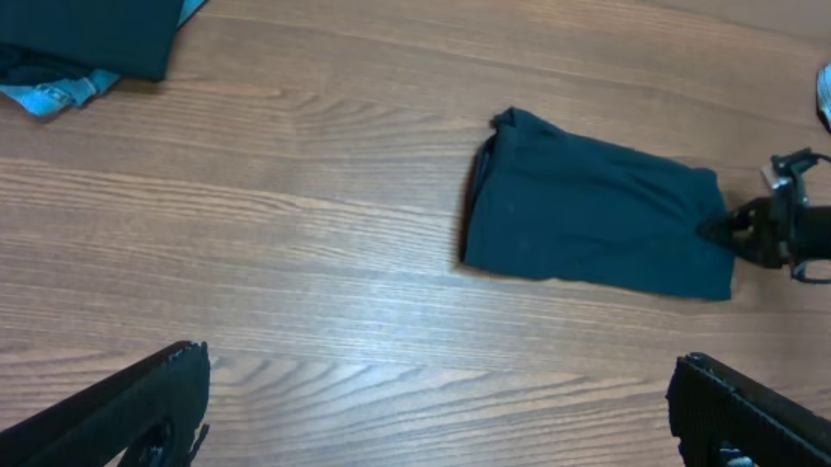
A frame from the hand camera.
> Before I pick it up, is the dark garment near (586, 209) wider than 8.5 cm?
Yes.
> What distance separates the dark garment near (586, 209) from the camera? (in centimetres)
The depth is 56.5 cm.
